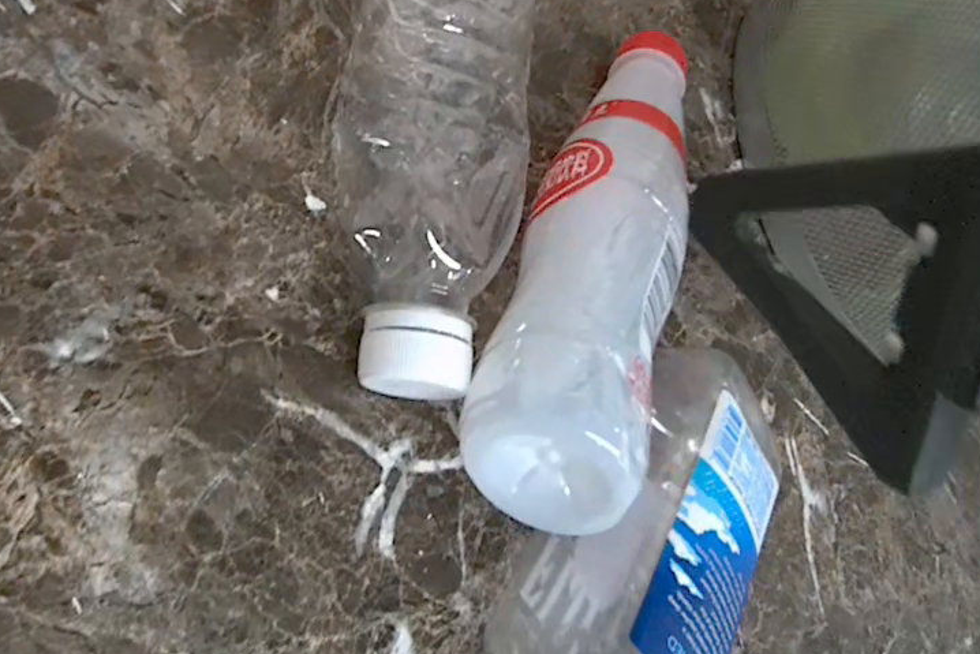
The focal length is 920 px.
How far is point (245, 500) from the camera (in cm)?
23.7
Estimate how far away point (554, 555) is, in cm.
26.5
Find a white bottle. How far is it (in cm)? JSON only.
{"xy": [560, 380], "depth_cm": 24.4}
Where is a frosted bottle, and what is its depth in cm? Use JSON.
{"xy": [431, 94], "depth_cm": 26.3}
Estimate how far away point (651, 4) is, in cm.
43.3
